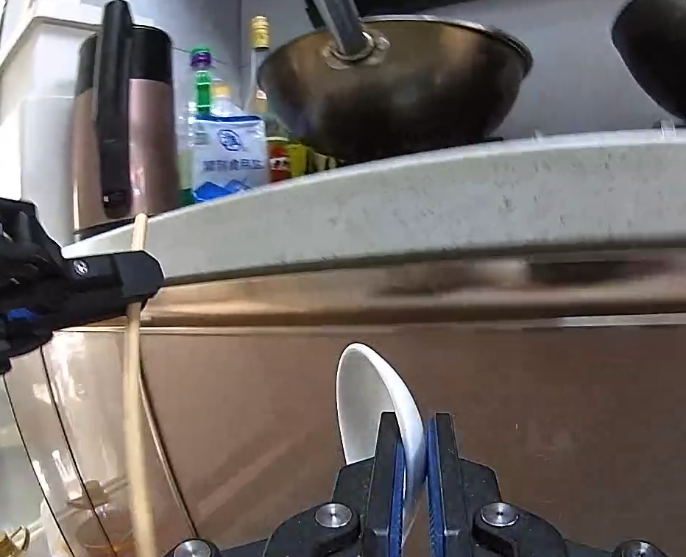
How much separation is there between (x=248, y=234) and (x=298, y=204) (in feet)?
0.130

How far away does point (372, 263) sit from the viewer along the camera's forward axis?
0.741ft

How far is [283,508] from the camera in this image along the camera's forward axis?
0.299 metres

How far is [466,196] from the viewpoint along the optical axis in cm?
19.3

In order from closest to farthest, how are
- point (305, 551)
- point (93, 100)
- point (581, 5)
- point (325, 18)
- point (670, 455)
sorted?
point (305, 551)
point (670, 455)
point (325, 18)
point (93, 100)
point (581, 5)

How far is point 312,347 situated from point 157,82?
0.405 meters

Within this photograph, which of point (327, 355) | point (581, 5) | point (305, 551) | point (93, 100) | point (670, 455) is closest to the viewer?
point (305, 551)

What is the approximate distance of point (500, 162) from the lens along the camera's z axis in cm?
18.3

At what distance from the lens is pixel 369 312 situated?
0.763ft

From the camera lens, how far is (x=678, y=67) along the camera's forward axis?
0.309m

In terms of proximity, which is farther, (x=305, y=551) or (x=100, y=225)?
(x=100, y=225)

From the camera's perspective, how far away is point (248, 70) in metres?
0.962

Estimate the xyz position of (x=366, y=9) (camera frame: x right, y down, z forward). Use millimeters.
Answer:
(26, -508, 752)

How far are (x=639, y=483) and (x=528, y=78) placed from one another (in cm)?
69.7

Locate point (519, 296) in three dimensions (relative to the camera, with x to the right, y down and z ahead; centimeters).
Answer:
(7.9, 0.7, 19.3)

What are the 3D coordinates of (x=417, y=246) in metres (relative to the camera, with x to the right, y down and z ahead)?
(0.034, -0.015, 0.209)

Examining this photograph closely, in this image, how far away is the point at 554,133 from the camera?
0.678m

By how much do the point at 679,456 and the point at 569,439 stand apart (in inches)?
2.36

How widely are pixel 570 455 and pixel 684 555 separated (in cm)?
10.4

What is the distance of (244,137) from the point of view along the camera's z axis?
602 mm

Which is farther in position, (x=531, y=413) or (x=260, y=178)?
(x=260, y=178)

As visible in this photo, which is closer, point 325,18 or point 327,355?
point 327,355

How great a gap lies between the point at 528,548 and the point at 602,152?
158mm
